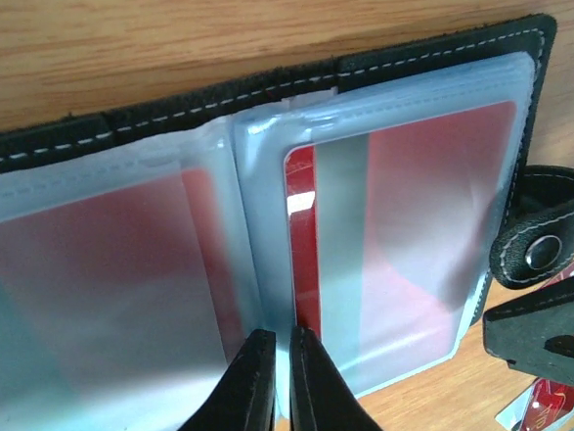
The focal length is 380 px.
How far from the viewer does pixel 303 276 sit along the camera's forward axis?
0.08 meters

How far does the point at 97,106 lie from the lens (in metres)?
0.06

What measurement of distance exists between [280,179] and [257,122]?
11mm

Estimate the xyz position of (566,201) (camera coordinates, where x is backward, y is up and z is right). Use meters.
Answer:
(-0.098, 0.004, 0.071)

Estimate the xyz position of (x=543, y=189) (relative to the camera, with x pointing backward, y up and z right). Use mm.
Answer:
(-109, 7, 73)

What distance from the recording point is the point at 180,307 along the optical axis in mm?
76

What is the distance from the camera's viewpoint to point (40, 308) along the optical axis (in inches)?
2.52

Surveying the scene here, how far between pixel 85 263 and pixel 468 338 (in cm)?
14.9

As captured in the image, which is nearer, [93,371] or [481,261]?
[93,371]

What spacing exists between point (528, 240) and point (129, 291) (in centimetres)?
9.2

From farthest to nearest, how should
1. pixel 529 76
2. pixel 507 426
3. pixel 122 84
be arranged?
1. pixel 507 426
2. pixel 529 76
3. pixel 122 84

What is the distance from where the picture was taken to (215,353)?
0.09 meters

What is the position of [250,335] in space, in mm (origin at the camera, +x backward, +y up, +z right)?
(-87, -27, -8)

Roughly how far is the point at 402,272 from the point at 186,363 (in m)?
0.06

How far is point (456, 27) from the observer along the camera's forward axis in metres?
0.08

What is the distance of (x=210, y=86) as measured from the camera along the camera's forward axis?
6.5 centimetres

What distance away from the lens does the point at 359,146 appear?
0.07m

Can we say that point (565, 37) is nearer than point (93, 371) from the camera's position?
No

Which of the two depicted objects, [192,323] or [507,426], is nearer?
[192,323]

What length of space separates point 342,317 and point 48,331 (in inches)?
2.52

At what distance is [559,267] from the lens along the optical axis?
0.10 meters

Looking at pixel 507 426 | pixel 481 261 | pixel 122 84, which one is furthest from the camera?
pixel 507 426
